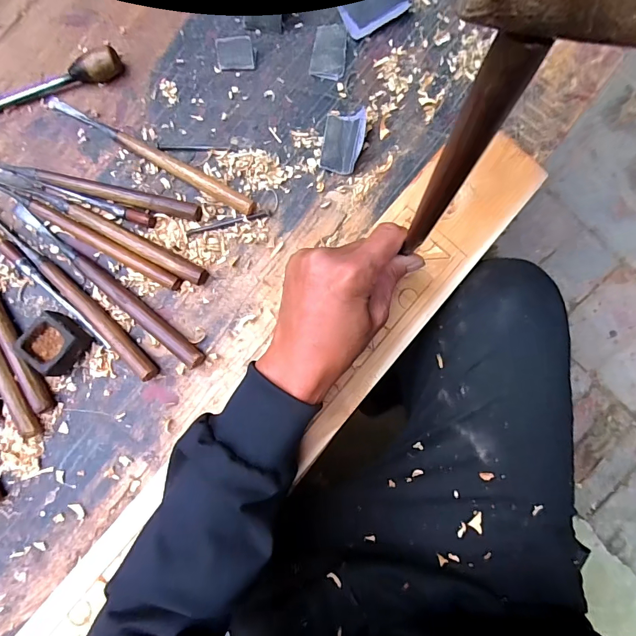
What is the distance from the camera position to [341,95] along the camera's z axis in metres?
0.43

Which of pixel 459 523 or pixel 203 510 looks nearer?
pixel 203 510

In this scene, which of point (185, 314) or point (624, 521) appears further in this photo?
point (624, 521)

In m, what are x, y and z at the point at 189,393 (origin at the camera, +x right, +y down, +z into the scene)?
(-0.127, 0.074, 0.399)

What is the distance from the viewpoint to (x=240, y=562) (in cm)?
28.1

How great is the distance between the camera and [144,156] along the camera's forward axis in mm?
415

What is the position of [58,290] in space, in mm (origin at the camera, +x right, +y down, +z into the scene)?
(-259, -27, 404)

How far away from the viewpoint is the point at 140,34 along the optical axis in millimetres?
442

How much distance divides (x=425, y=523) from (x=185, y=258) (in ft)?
1.20

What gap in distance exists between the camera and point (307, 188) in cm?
42.0

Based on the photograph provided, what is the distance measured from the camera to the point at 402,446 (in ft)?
1.46

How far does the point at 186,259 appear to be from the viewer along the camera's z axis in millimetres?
405

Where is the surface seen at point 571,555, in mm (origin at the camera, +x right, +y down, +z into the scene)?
(259, 242, 414)

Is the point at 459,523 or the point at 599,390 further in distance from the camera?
the point at 599,390

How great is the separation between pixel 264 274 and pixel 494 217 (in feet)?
0.76

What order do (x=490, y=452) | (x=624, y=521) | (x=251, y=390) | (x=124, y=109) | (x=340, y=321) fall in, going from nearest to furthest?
(x=340, y=321), (x=251, y=390), (x=490, y=452), (x=124, y=109), (x=624, y=521)

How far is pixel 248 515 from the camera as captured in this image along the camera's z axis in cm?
28.6

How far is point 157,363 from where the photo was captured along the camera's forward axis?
40.1cm

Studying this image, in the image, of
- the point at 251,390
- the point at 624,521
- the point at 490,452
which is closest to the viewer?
the point at 251,390

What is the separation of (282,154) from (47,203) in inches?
9.61

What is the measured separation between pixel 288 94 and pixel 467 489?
1.469 feet

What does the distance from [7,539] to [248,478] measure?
0.943 feet

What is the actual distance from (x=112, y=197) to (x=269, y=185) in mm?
158
